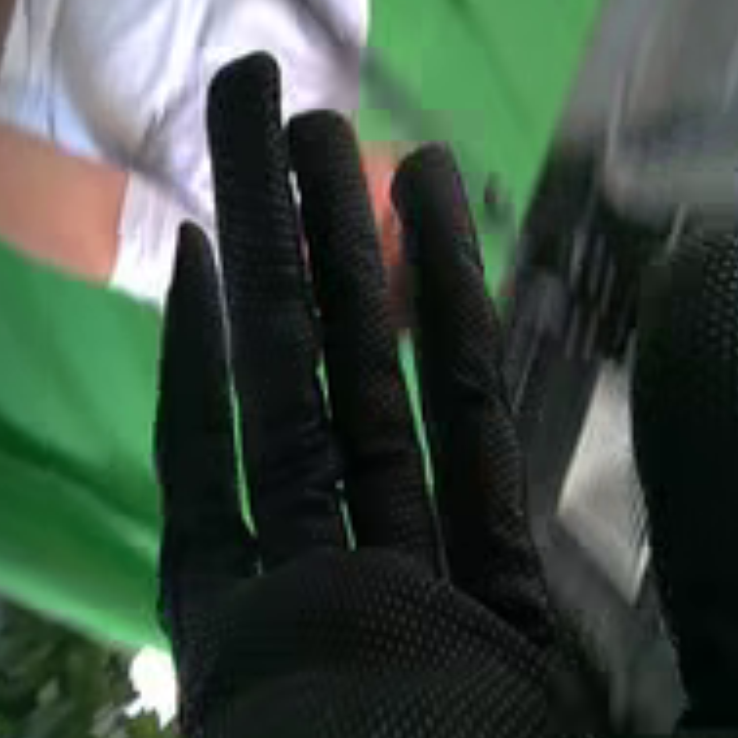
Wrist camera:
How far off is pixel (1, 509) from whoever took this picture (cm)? about 117.2 cm
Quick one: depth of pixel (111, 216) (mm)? about 698 mm
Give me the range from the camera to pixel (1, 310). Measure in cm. about 114.0 cm
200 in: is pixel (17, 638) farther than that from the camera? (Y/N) N
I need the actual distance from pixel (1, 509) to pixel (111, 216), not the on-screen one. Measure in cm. about 82.5 cm
